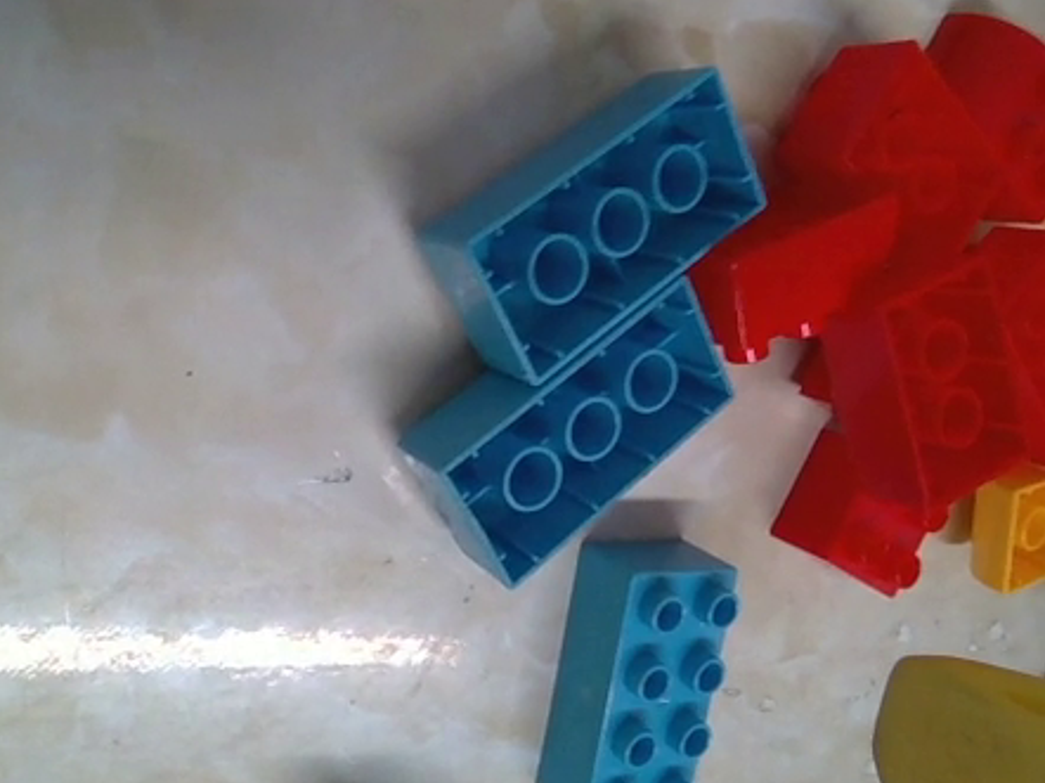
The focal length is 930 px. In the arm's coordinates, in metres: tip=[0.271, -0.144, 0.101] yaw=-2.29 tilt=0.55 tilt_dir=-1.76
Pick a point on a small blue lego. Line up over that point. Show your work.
Small blue lego: pixel (523, 464)
Spot straight below the gripper: (189, 460)
Gap right in the image ≈ 0.061 m
Gap up in the image ≈ -0.004 m
Image right, in the arm's axes = (cos(yaw), sin(yaw)) = (cos(-2.29), sin(-2.29)) = (-0.659, -0.752)
Image up, in the arm's axes = (-sin(yaw), cos(yaw)) = (0.752, -0.659)
Move = gap right × image right + gap up × image up = 0.061 × (-0.659, -0.752) + (-0.004) × (0.752, -0.659) = (-0.043, -0.043) m
Goal = tip + move = (0.271, -0.144) + (-0.043, -0.043) = (0.228, -0.187) m
Length of the move = √((-0.043)² + (-0.043)²) = 0.061 m
Lined up before moving (within 0.02 m)? 0.061 ≥ 0.02, so no
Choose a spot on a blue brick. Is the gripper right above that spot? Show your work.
Blue brick: pixel (606, 216)
Spot straight below the gripper: (189, 460)
Gap right in the image ≈ 0.078 m
Gap up in the image ≈ 0.044 m
Image right, in the arm's axes = (cos(yaw), sin(yaw)) = (cos(-2.29), sin(-2.29)) = (-0.659, -0.752)
Image up, in the arm's axes = (-sin(yaw), cos(yaw)) = (0.752, -0.659)
Move = gap right × image right + gap up × image up = 0.078 × (-0.659, -0.752) + 0.044 × (0.752, -0.659) = (-0.018, -0.088) m
Goal = tip + move = (0.271, -0.144) + (-0.018, -0.088) = (0.253, -0.232) m
Length of the move = √((-0.018)² + (-0.088)²) = 0.090 m
Lined up (within 0.02 m)? 0.090 ≥ 0.02, so no
